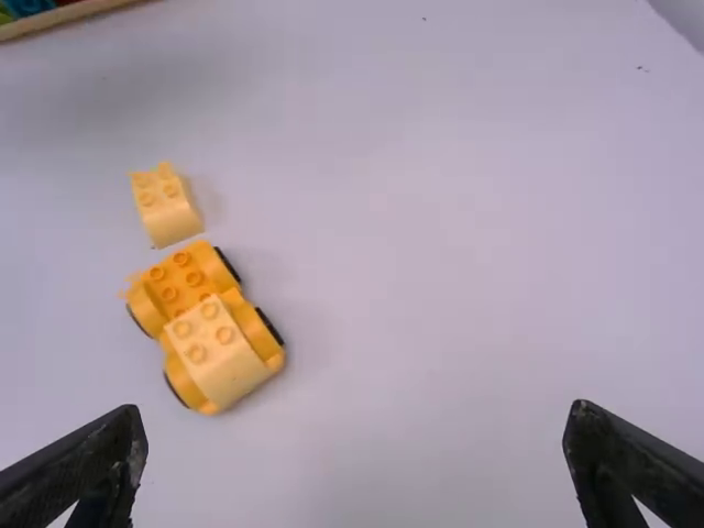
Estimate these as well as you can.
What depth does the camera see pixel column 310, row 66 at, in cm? approx. 34.4 cm
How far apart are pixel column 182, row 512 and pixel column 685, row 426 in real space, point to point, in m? approx. 0.272 m
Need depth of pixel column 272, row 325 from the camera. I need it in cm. approx. 26.1 cm
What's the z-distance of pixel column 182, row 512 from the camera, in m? approx. 0.222 m
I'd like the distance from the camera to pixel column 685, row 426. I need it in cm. approx. 23.0 cm
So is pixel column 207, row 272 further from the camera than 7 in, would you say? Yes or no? yes
